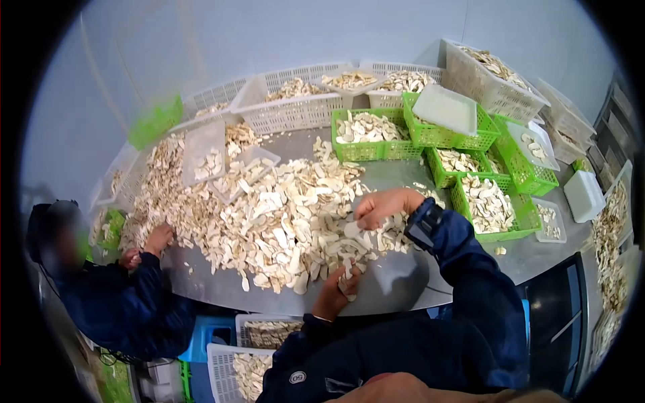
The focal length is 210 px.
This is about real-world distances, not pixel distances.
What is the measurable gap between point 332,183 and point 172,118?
97.1 cm

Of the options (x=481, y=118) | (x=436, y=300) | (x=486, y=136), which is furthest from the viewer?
(x=481, y=118)

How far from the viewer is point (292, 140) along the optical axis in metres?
0.858

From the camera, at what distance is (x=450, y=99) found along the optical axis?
611mm

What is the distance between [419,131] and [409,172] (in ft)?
0.535

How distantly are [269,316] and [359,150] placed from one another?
3.051 feet

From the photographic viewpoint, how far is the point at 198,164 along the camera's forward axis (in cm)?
70.3

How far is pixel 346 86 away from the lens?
0.714 metres

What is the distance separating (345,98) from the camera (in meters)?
0.748

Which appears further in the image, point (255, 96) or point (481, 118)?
point (255, 96)

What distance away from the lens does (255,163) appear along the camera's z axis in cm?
74.9

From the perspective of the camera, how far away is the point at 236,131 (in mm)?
790

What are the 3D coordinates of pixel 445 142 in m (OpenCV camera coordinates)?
(0.376, -0.191, 0.601)

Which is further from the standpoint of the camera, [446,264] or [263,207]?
[263,207]

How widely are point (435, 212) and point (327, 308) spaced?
334 millimetres

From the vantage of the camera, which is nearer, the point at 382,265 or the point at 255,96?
the point at 382,265

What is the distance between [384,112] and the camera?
78.6 cm

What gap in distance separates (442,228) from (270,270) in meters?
0.445

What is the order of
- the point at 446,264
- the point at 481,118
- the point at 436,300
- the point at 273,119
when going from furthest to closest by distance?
1. the point at 273,119
2. the point at 481,118
3. the point at 436,300
4. the point at 446,264

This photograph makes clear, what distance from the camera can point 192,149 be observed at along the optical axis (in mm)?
725

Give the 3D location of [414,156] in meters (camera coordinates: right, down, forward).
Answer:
(0.306, -0.161, 0.728)

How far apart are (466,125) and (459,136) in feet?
0.183

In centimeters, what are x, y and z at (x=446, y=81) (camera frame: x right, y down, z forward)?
(62.2, -64.9, 87.8)
